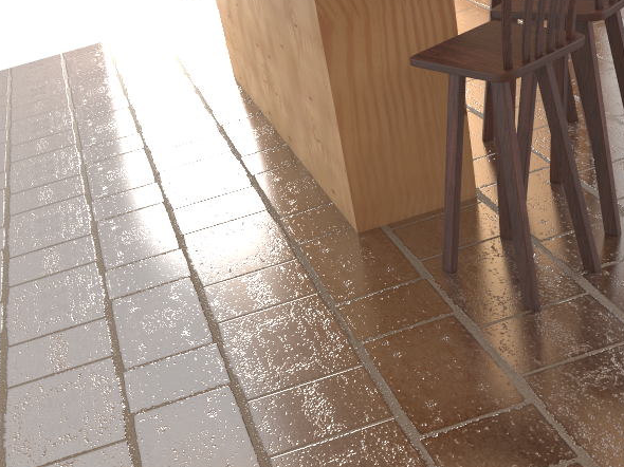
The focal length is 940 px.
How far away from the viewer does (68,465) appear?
9.71 ft

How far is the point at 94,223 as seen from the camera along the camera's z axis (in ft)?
14.9

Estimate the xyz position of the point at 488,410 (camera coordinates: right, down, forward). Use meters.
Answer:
(0.52, 0.53, 2.86)

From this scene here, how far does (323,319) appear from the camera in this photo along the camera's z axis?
3440 millimetres

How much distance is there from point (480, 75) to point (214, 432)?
1394 millimetres

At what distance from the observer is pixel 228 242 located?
162 inches

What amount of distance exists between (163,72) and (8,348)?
3318mm

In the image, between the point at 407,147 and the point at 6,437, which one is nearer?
the point at 6,437

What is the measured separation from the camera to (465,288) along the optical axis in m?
3.45

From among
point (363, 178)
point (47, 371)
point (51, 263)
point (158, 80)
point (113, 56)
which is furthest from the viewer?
point (113, 56)

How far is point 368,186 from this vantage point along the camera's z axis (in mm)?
3888

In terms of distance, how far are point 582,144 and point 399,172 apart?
0.95 metres

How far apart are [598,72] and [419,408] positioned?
137 cm

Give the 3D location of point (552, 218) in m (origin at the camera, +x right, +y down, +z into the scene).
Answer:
(0.94, -0.06, 3.78)

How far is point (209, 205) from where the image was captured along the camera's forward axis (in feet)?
14.7

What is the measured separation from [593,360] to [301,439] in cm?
93

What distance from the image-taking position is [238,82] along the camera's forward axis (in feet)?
19.8

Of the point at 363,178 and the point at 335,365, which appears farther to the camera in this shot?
the point at 363,178

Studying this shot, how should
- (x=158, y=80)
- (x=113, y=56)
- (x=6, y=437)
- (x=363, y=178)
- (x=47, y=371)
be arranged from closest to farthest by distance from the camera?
(x=6, y=437), (x=47, y=371), (x=363, y=178), (x=158, y=80), (x=113, y=56)

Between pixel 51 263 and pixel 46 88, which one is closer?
pixel 51 263

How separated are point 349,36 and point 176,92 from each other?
2.72 metres

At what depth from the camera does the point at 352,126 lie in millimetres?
3756

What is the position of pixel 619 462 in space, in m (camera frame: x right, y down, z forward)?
(0.82, 0.61, 2.59)
